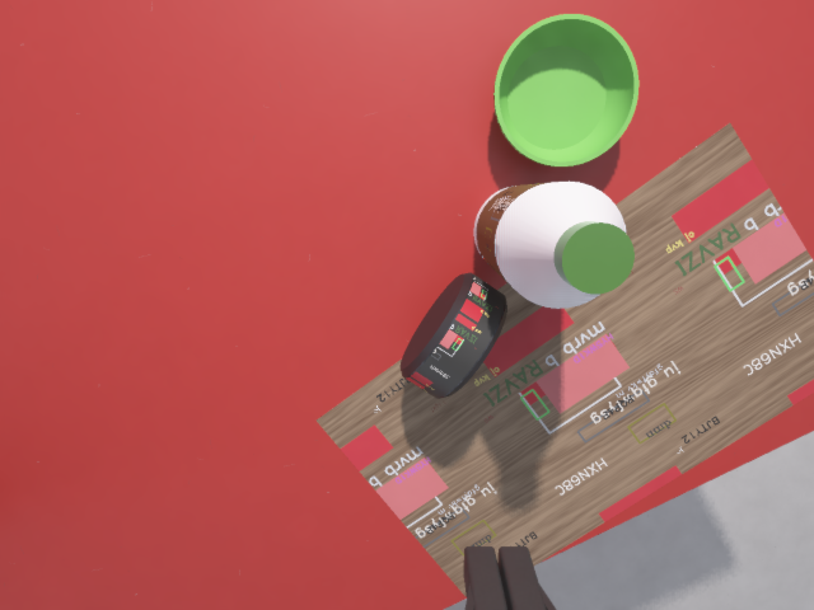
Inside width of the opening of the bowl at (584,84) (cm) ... 8.7cm
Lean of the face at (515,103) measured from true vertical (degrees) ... 90 degrees
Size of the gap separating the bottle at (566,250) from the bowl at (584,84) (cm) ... 1.4cm
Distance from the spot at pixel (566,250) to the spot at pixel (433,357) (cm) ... 12.5cm
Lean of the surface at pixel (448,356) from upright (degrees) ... 84 degrees
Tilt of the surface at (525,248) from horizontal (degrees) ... 60 degrees
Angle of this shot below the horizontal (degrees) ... 78 degrees
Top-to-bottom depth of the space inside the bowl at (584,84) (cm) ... 2.3cm
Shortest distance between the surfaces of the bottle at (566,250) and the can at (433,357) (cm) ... 0.9cm
